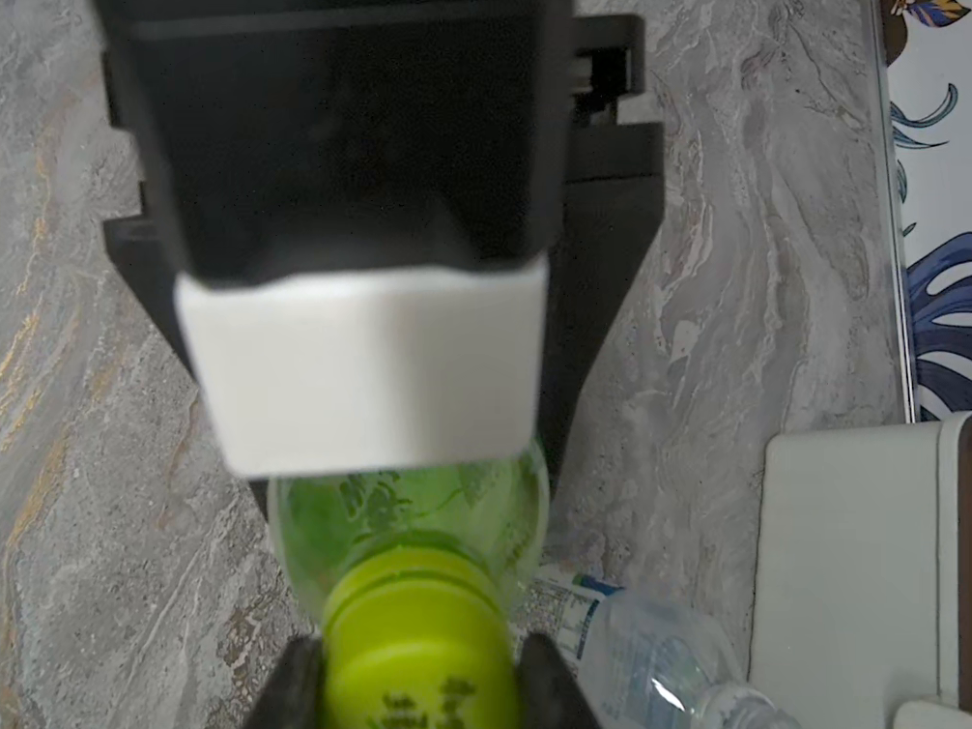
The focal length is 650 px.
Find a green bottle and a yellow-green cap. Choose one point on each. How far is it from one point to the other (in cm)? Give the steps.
Green bottle: pixel (411, 552), depth ~ 9.6 cm
Yellow-green cap: pixel (417, 717), depth ~ 8.3 cm
Difference across the image ~ 1.5 cm
Depth difference = 9.6 - 8.3 = 1.3 cm
Distance = sqrt(difference across the image**2 + depth difference**2) = sqrt(1.5**2 + 1.3**2) = 2.0 cm
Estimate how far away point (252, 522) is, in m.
0.334
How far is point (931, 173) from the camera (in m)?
0.583
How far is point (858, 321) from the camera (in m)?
0.542
